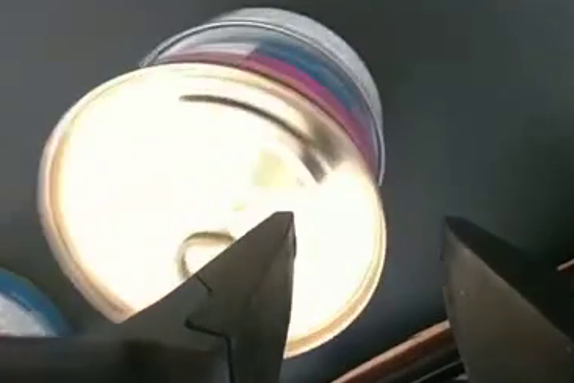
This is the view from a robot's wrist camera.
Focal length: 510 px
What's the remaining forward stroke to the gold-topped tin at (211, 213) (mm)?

10 mm

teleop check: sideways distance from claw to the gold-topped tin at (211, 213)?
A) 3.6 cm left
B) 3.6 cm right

A

